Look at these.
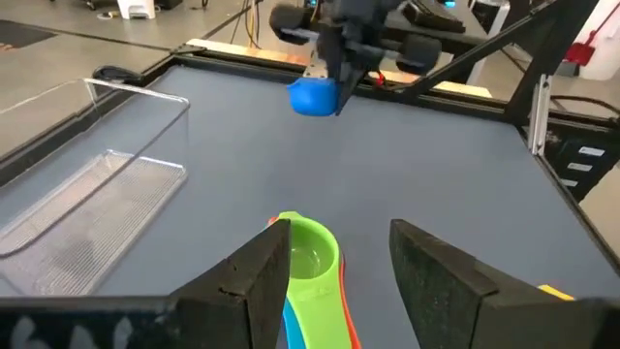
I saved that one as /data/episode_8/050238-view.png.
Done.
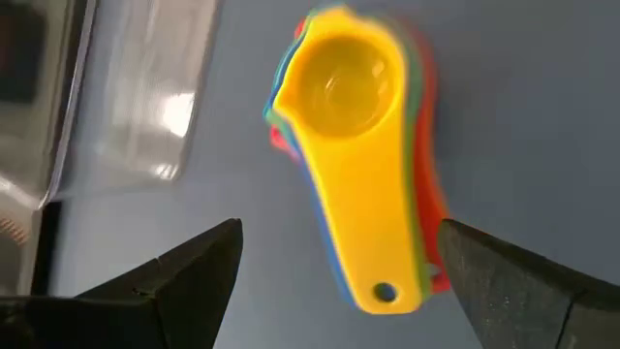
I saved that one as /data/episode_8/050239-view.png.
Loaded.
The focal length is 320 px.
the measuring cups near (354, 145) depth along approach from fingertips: 3 cm
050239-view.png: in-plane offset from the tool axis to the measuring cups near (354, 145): 1 cm right and 2 cm up
